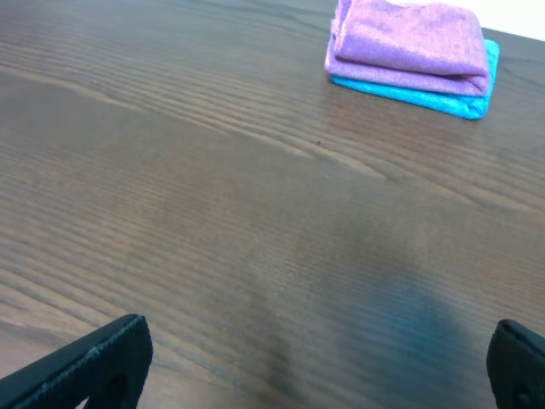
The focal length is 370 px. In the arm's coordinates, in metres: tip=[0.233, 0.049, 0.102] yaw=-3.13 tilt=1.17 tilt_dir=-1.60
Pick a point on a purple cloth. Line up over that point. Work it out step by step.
Purple cloth: pixel (401, 46)
Spot straight below the gripper: below the image
Offset right in the image ≈ 0.081 m
Offset up in the image ≈ 0.288 m
Image right, in the arm's axes = (cos(yaw), sin(yaw)) = (cos(-3.13), sin(-3.13)) = (-1.000, -0.012)
Image up, in the arm's axes = (-sin(yaw), cos(yaw)) = (0.012, -1.000)
Move = offset right · image right + offset up · image up = 0.081 · (-1.000, -0.012) + 0.288 · (0.012, -1.000) = (-0.078, -0.289) m
Target = tip + move = (0.233, 0.049) + (-0.078, -0.289) = (0.155, -0.240) m
Length of the move = √((-0.078)² + (-0.289)²) = 0.299 m
Already lined up (within 0.02 m)? 0.299 ≥ 0.02, so no
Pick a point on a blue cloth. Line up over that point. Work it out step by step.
Blue cloth: pixel (464, 107)
Spot straight below the gripper: below the image
Offset right in the image ≈ 0.152 m
Offset up in the image ≈ 0.265 m
Image right, in the arm's axes = (cos(yaw), sin(yaw)) = (cos(-3.13), sin(-3.13)) = (-1.000, -0.012)
Image up, in the arm's axes = (-sin(yaw), cos(yaw)) = (0.012, -1.000)
Move = offset right · image right + offset up · image up = 0.152 · (-1.000, -0.012) + 0.265 · (0.012, -1.000) = (-0.149, -0.267) m
Target = tip + move = (0.233, 0.049) + (-0.149, -0.267) = (0.084, -0.218) m
Length of the move = √((-0.149)² + (-0.267)²) = 0.306 m
Already lined up (within 0.02 m)? 0.306 ≥ 0.02, so no
